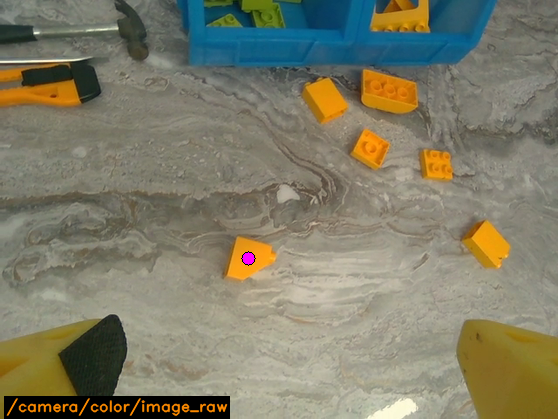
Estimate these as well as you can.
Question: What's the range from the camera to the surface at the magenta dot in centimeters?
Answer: approximately 26.2 cm

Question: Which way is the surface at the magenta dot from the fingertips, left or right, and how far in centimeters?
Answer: left: 2.9 cm

